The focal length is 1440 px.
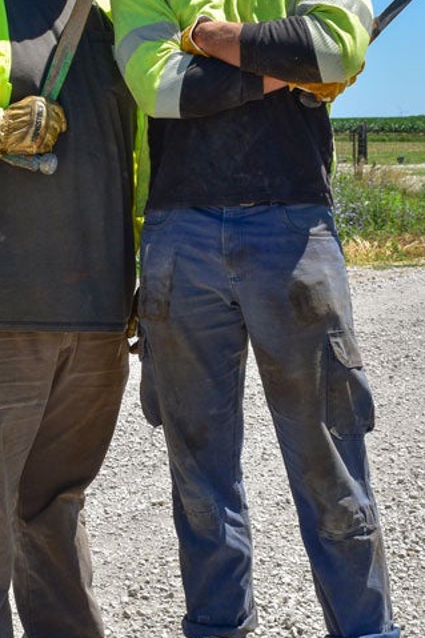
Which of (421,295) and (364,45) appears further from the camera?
(421,295)

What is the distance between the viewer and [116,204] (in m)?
3.80

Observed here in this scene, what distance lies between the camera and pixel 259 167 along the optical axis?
3583 mm

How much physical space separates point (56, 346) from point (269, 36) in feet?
3.24

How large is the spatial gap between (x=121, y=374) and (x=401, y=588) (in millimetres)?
1733

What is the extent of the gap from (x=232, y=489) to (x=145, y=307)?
1.77 feet

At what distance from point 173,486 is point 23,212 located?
833 mm

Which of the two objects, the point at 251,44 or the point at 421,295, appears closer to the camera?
the point at 251,44

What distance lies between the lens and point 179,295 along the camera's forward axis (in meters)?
3.60

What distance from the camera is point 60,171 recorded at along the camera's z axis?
3.69 m

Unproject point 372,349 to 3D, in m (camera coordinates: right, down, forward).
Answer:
(1.00, 0.19, 9.14)

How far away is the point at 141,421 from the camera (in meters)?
7.23

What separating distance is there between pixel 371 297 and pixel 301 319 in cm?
784

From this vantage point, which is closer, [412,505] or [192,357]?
[192,357]

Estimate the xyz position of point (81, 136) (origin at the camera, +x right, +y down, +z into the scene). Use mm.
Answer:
(-339, -474, 3713)

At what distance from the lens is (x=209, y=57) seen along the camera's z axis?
11.4ft

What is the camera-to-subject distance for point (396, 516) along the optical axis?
19.5ft

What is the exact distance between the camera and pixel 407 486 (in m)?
6.32

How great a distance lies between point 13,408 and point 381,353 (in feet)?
18.2

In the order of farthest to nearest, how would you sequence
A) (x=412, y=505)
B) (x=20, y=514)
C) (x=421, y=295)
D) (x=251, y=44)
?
(x=421, y=295) > (x=412, y=505) > (x=20, y=514) > (x=251, y=44)

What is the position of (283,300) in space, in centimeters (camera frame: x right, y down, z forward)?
(17, -5, 355)

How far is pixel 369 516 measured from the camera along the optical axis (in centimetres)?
363

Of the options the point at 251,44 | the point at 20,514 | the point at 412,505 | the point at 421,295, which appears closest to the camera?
the point at 251,44
